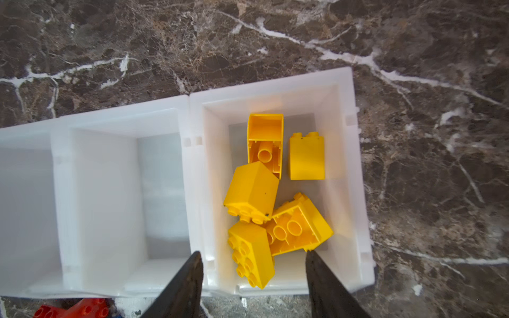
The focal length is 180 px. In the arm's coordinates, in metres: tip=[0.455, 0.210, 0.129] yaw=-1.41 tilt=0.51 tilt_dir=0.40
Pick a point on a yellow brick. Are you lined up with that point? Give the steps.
Yellow brick: pixel (306, 154)
Where the gripper would land: (262, 224)
Error right in the picture ≈ 0.041 m
Error up in the picture ≈ 0.058 m
Picture right, in the arm's axes = (cos(yaw), sin(yaw)) = (cos(-1.41), sin(-1.41)) = (0.160, -0.987)
Picture up, in the arm's axes = (-sin(yaw), cos(yaw)) = (0.987, 0.160)
Move = error right × picture right + error up × picture up = 0.041 × (0.160, -0.987) + 0.058 × (0.987, 0.160) = (0.064, -0.031) m
Target = tip + move = (0.455, 0.210) + (0.064, -0.031) = (0.519, 0.179) m
Distance to move = √(0.064² + (-0.031)²) = 0.071 m
Lined up (within 0.02 m)? 0.071 ≥ 0.02, so no
